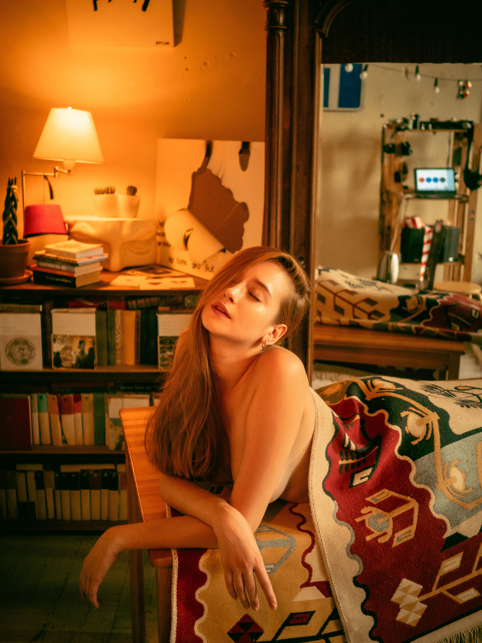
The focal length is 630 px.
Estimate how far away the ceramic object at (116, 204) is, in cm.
256.1
